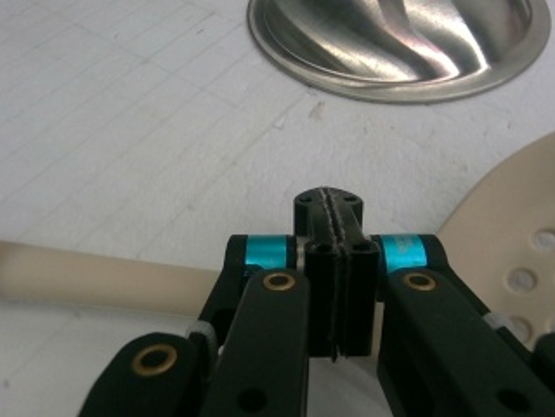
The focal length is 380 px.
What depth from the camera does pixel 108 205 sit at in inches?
5.39

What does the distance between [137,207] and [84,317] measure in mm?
40

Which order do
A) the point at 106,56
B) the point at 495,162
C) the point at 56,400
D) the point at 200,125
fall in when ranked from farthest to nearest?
1. the point at 106,56
2. the point at 200,125
3. the point at 495,162
4. the point at 56,400

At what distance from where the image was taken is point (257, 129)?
15.2 centimetres

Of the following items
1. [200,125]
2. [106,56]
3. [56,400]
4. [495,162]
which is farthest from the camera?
[106,56]

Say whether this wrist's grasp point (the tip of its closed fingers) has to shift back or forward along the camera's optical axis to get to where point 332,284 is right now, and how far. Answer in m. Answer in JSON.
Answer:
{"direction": "back", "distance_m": 0.034}

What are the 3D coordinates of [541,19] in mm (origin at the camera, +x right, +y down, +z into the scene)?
(124, -88, 173)

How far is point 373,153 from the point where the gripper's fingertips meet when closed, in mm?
47

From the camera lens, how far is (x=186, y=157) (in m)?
0.147

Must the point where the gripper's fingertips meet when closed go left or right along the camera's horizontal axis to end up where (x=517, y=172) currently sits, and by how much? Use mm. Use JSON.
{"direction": "right", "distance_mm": 59}

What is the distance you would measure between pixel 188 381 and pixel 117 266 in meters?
0.075

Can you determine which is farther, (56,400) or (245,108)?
(245,108)

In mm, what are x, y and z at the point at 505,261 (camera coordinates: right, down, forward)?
(61, 14, 99)

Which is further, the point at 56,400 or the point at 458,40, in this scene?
the point at 458,40

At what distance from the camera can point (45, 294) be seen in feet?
0.383

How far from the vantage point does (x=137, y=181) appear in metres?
0.142

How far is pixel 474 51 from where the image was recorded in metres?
0.159

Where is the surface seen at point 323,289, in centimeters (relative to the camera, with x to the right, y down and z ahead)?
(1.0, 1.7, 7.9)

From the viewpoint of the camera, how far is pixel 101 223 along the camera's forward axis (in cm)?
13.3

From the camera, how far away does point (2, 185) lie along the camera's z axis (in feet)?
0.481

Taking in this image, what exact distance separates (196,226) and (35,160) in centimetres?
7.8

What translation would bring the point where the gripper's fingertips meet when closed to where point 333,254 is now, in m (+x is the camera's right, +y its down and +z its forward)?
(0.000, 0.001, -0.035)

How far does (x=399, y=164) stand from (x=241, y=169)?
0.058 m

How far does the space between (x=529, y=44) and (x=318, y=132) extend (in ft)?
0.353

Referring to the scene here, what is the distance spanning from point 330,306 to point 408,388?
2.1 cm

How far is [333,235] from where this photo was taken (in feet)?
0.279

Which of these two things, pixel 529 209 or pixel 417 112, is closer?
pixel 529 209
